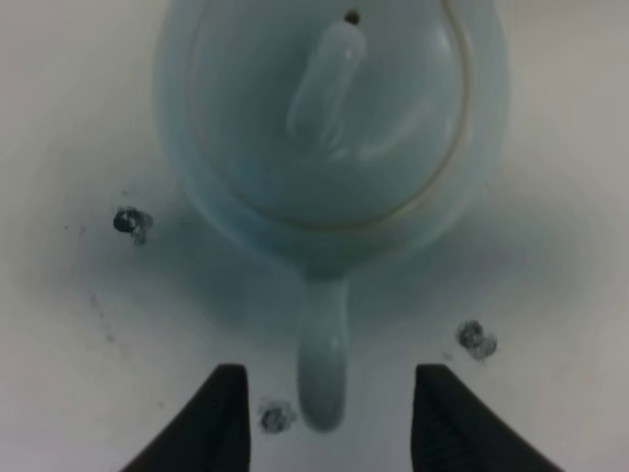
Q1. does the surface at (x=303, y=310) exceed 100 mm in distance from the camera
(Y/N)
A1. Y

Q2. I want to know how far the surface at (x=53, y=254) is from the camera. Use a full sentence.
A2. The image puts the surface at (x=53, y=254) at a depth of 181 mm.

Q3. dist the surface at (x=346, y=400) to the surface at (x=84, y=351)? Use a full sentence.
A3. The distance of the surface at (x=346, y=400) from the surface at (x=84, y=351) is about 83 mm.

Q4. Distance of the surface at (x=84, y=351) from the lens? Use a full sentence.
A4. The surface at (x=84, y=351) lies at roughly 186 mm from the camera.

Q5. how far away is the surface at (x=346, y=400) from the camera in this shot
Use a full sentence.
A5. The surface at (x=346, y=400) sits 186 mm from the camera.

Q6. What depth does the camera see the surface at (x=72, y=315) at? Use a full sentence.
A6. The distance between the camera and the surface at (x=72, y=315) comes out to 184 mm.

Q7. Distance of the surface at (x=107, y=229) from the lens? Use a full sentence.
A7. In this image, the depth of the surface at (x=107, y=229) is roughly 180 mm.

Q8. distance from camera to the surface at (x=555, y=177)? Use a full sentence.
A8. The estimated depth of the surface at (x=555, y=177) from the camera is 174 mm.

